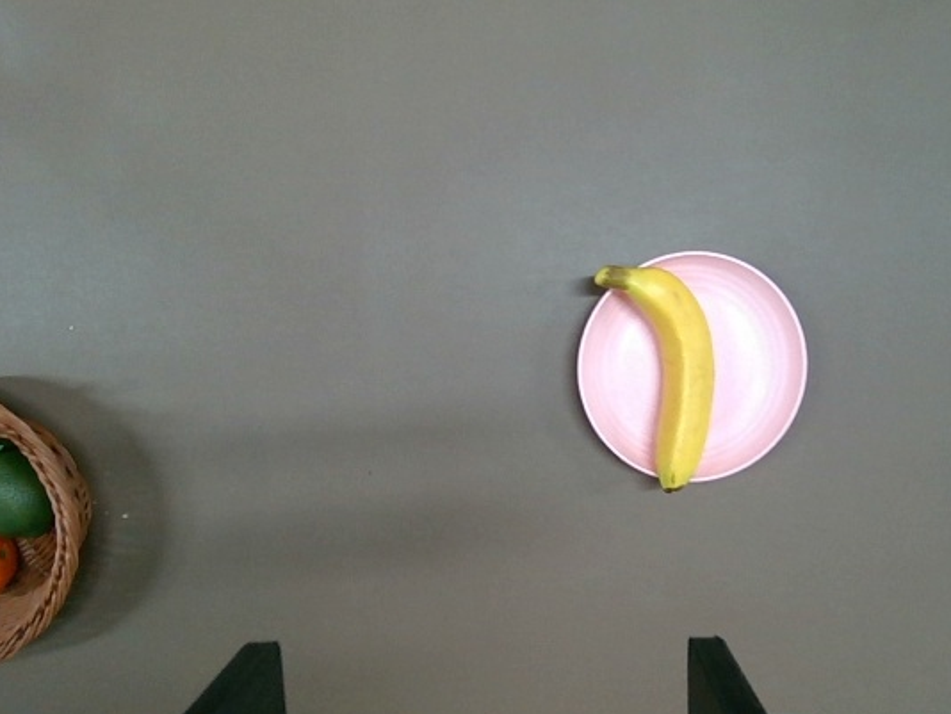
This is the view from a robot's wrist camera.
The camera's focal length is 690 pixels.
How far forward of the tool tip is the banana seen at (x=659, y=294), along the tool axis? 16.0 inches more.
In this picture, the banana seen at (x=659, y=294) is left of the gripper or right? Right for the banana seen at (x=659, y=294).
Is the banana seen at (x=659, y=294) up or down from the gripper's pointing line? Shift up.
